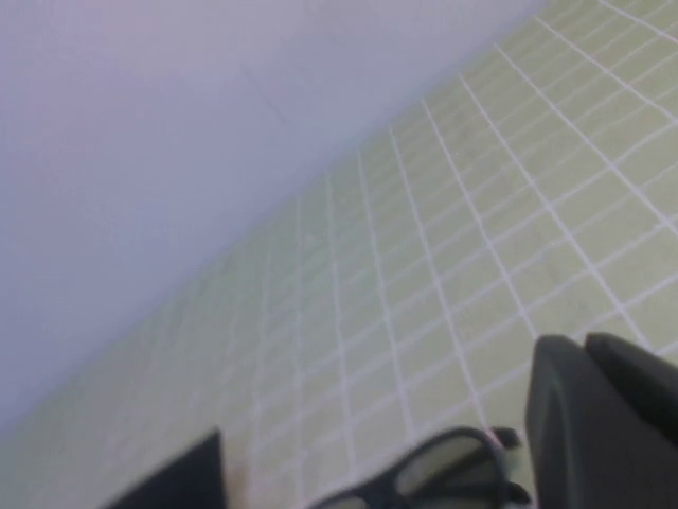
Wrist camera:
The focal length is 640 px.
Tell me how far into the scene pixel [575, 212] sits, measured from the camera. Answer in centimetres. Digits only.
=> 45.0
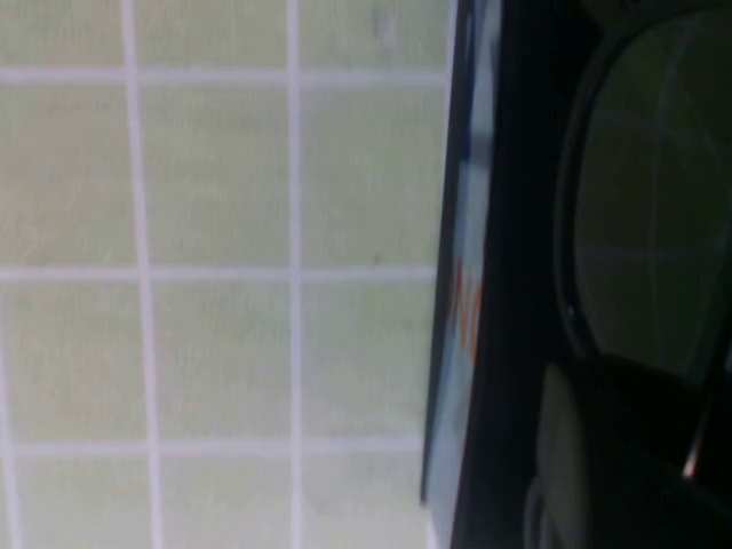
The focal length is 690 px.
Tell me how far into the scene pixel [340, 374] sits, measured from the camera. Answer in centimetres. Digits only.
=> 18.6
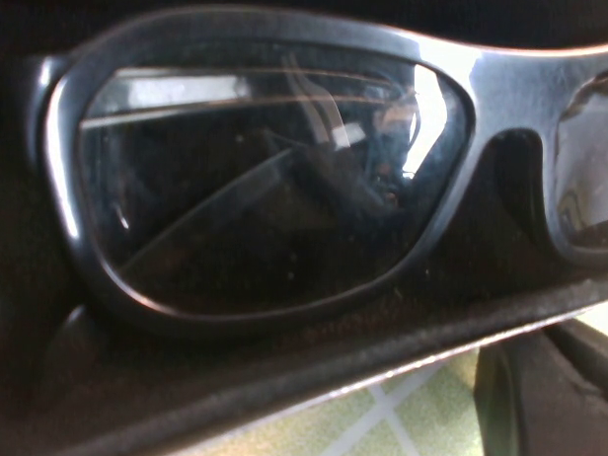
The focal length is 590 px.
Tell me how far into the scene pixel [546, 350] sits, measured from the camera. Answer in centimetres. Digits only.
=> 9.4
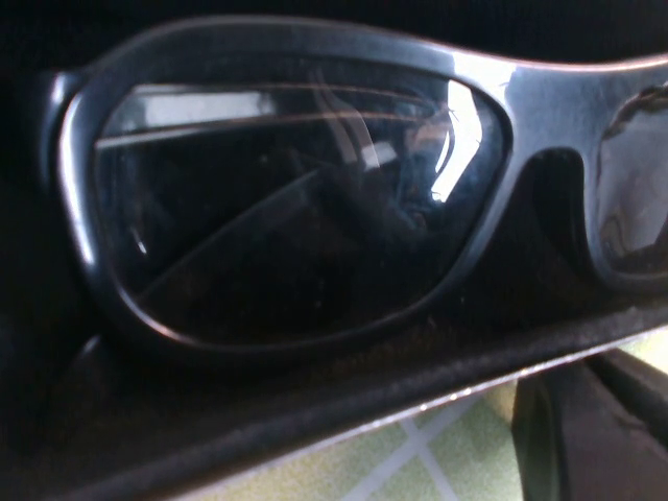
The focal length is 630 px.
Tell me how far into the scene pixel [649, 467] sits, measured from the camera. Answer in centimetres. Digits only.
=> 7.4
